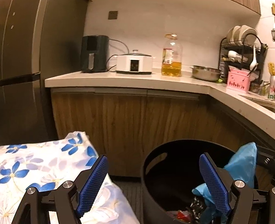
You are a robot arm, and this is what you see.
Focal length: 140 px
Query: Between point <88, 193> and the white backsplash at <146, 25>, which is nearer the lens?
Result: point <88, 193>
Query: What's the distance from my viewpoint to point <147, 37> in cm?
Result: 114.0 centimeters
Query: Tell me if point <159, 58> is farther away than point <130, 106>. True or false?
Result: true
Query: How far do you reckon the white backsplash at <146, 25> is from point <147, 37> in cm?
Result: 12.3 centimeters
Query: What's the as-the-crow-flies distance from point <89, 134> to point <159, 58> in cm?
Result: 85.3 centimeters
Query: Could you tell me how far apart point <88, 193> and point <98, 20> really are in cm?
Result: 142.1 centimeters
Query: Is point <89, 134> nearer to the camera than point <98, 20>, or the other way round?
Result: point <89, 134>
